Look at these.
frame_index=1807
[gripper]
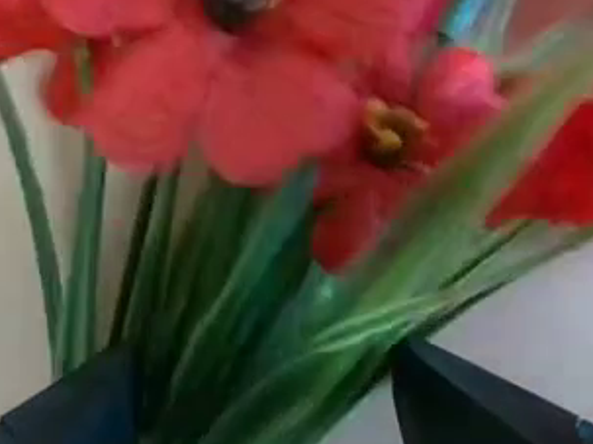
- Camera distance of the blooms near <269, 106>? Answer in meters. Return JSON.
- {"answer_m": 0.089}
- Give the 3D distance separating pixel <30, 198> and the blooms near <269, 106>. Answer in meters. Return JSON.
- {"answer_m": 0.053}
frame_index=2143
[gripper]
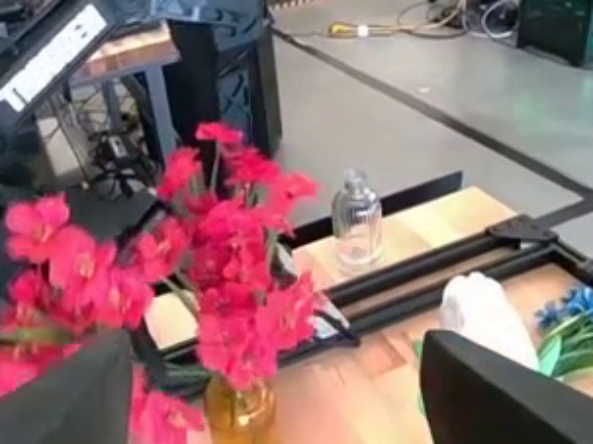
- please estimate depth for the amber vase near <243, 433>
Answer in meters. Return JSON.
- {"answer_m": 0.551}
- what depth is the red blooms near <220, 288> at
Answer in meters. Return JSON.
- {"answer_m": 0.414}
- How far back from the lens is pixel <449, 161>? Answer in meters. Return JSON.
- {"answer_m": 2.812}
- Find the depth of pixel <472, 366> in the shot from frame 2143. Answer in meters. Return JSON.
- {"answer_m": 0.092}
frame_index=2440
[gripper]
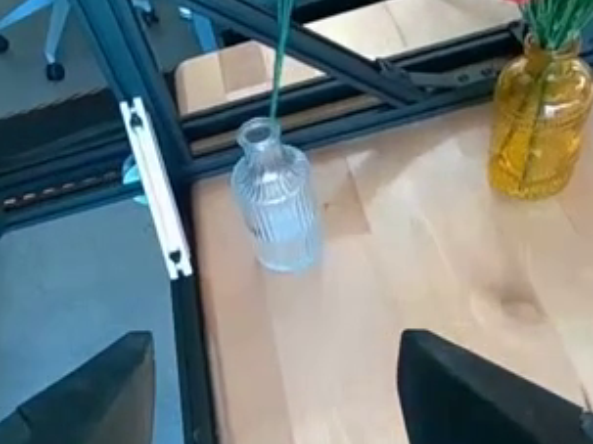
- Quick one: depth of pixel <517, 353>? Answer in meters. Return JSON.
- {"answer_m": 0.449}
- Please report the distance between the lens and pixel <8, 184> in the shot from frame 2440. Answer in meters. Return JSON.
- {"answer_m": 0.612}
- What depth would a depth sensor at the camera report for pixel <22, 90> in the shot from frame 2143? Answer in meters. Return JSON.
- {"answer_m": 0.412}
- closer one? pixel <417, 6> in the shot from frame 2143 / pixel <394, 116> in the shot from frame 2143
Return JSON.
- {"answer": "pixel <394, 116> in the shot from frame 2143"}
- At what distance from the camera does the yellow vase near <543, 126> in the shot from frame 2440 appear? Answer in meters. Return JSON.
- {"answer_m": 0.472}
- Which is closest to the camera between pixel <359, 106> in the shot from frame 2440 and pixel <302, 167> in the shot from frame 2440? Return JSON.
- {"answer": "pixel <302, 167> in the shot from frame 2440"}
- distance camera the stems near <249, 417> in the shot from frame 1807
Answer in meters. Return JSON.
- {"answer_m": 0.100}
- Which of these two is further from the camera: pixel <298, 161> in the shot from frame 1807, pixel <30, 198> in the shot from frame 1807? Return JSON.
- {"answer": "pixel <30, 198> in the shot from frame 1807"}
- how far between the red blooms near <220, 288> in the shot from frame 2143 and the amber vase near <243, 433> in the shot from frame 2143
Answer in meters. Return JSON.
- {"answer_m": 0.198}
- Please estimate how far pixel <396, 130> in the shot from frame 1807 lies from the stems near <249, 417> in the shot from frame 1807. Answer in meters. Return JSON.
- {"answer_m": 0.050}
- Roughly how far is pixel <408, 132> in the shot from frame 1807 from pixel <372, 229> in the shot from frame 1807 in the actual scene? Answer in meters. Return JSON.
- {"answer_m": 0.015}
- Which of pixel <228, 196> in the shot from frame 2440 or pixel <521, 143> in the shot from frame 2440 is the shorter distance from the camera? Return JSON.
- {"answer": "pixel <521, 143> in the shot from frame 2440"}
